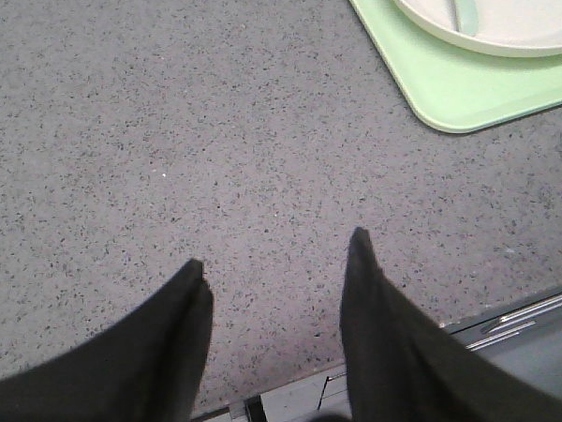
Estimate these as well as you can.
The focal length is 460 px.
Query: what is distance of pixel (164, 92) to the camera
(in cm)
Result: Estimated at 38.3 centimetres.
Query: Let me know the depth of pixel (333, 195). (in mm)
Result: About 331 millimetres.
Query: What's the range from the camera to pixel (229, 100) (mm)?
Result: Somewhere near 375 millimetres.
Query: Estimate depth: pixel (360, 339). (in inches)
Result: Roughly 4.4 inches from the viewpoint.
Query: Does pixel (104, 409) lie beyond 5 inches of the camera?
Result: no
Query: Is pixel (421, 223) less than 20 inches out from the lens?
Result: yes
